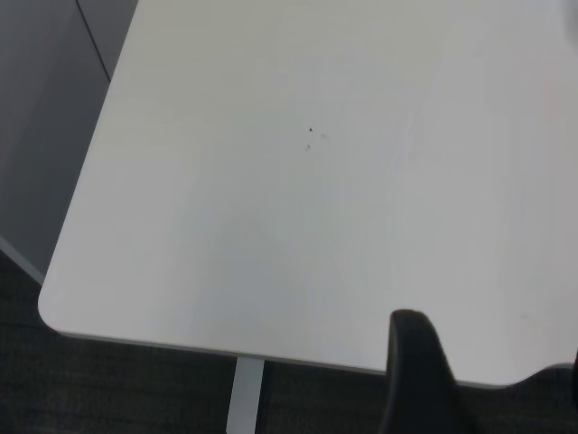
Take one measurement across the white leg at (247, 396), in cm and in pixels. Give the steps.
Actual size ~ 6.6 cm
Edge pixels: (231, 394), (258, 398)
Apparent size = sqrt((258 - 231)**2 + (398 - 394)**2) = 27 px
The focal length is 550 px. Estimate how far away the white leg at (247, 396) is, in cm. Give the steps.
Depth = focal length * actual size / apparent size = 550 * 6.6 / 27 = 134.4 cm
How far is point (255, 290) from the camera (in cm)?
49.8
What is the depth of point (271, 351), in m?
0.473
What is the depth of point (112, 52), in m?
1.131
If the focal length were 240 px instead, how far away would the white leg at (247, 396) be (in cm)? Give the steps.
Depth = focal length * actual size / apparent size = 240 * 6.6 / 27 = 58.7 cm
